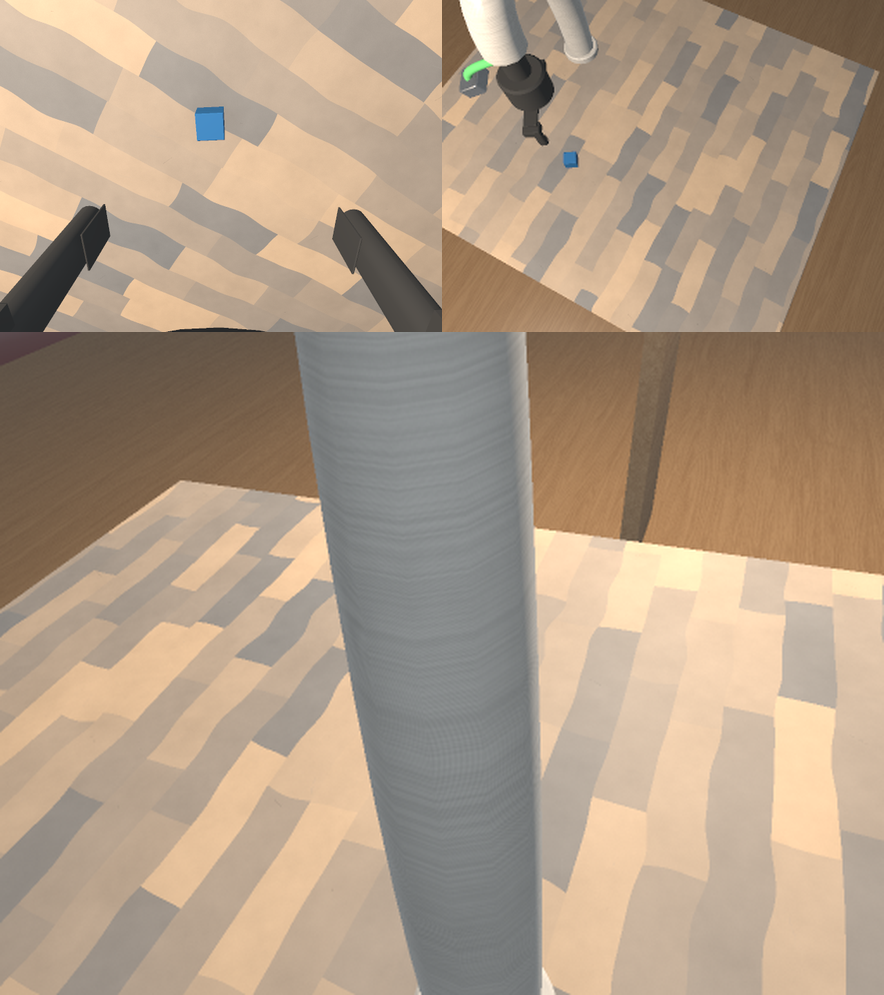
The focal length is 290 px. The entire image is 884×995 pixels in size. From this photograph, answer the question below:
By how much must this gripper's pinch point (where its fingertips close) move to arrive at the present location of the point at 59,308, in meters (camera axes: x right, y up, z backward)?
(-0.257, -0.200, -0.326)

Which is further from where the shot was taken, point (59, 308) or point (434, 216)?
point (59, 308)

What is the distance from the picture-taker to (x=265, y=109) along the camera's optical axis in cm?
32.4

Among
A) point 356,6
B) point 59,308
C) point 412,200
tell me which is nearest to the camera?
point 356,6

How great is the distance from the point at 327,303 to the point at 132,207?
0.33 meters

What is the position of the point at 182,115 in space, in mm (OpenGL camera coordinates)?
(-43, 57, -329)

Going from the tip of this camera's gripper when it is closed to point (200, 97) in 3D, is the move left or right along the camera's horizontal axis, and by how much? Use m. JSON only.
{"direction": "left", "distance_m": 0.023}

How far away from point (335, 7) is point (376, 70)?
7.7cm

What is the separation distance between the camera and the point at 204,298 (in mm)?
446

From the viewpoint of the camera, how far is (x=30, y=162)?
357 mm

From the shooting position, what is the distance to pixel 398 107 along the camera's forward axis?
320 mm

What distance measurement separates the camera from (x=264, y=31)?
291 mm

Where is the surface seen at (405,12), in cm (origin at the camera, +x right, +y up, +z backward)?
(18.0, 14.9, -28.2)

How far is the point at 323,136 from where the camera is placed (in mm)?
335

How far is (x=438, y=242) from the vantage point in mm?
394

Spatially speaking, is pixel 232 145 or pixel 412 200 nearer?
pixel 232 145

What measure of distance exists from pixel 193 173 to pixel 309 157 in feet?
0.46

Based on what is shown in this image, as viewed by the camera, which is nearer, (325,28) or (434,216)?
(325,28)

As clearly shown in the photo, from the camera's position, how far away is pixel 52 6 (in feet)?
0.94

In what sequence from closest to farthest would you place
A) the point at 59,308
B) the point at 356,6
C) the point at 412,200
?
the point at 356,6, the point at 412,200, the point at 59,308

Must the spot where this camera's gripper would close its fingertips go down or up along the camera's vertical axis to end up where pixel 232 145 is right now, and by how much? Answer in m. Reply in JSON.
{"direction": "up", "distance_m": 0.050}

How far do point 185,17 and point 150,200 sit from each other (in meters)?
0.22

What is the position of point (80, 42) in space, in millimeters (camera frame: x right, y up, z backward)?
(-145, 127, -299)

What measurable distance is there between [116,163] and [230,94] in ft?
0.53

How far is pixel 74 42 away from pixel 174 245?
10.83 inches

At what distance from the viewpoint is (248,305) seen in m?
0.45

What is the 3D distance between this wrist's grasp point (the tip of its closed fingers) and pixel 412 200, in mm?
337
